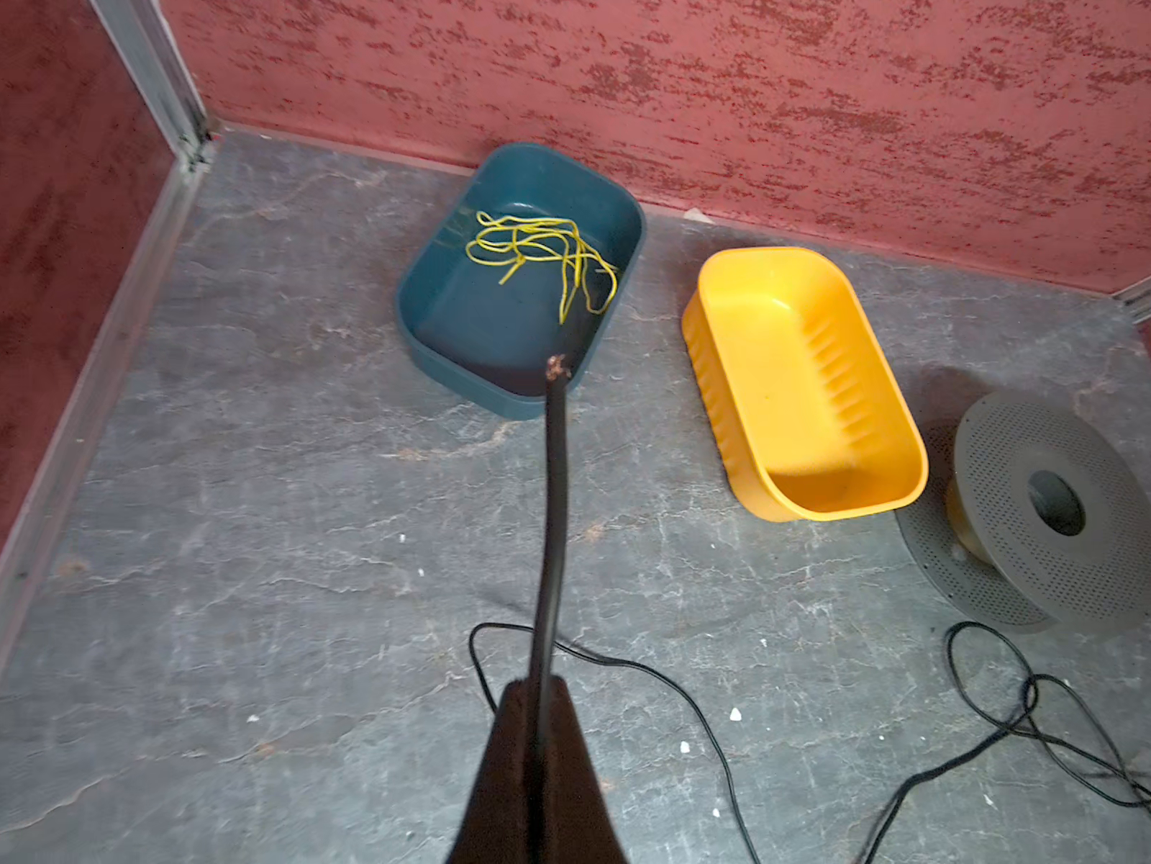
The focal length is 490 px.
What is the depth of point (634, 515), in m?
0.42
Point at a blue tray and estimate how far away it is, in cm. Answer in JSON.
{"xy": [483, 393], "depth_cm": 38.6}
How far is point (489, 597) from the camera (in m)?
0.38
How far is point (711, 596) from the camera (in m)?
0.41
